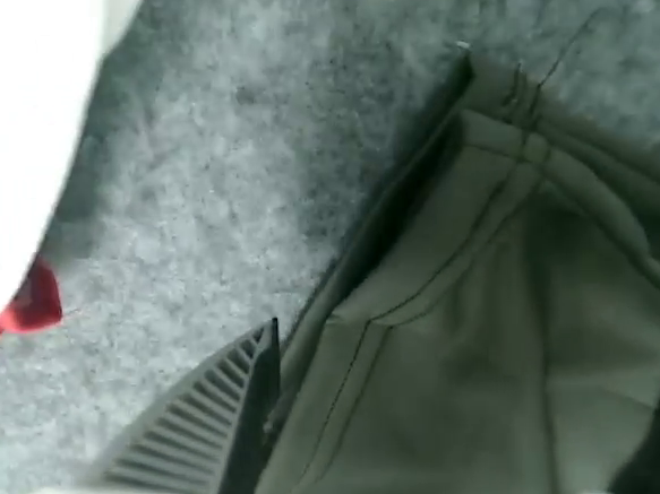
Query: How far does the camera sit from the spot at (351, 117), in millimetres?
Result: 127mm
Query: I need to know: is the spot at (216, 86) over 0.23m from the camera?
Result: no
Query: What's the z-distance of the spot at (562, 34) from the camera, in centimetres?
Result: 12.0cm
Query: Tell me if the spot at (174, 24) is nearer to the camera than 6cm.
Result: no
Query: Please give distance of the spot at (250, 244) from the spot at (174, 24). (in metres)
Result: 0.058m
